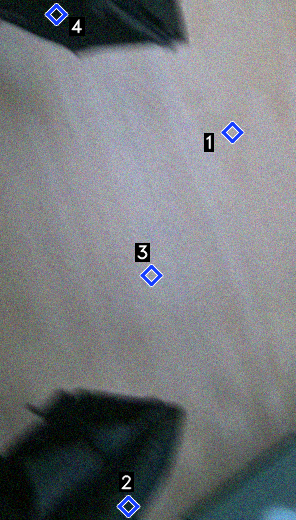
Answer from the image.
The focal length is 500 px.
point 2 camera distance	0.08 m.
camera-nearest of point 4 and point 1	Point 4.
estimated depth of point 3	0.14 m.
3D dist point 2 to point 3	0.06 m.
